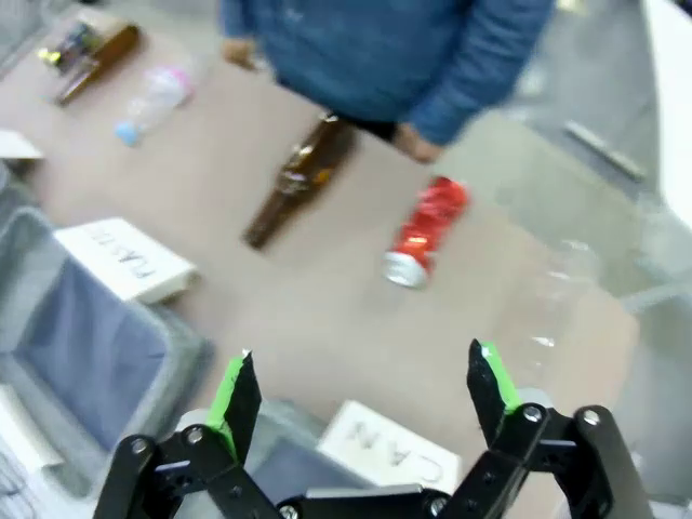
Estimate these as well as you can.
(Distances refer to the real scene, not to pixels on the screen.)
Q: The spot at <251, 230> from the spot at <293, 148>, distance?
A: About 0.128 m.
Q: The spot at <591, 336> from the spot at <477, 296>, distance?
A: About 0.173 m.
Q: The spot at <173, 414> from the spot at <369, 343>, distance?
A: About 0.227 m.
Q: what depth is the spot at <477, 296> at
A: That's 0.444 m.
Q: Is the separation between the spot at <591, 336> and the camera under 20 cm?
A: no
